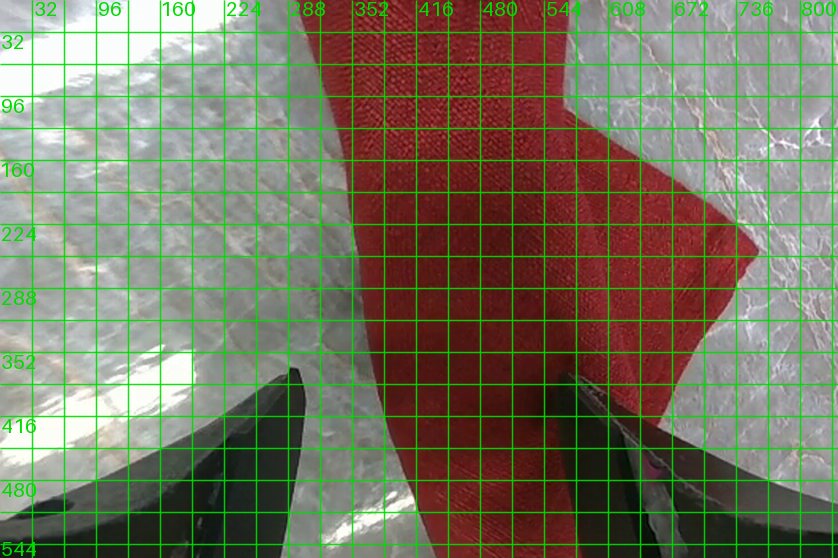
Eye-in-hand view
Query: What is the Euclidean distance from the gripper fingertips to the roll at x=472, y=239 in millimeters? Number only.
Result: 38
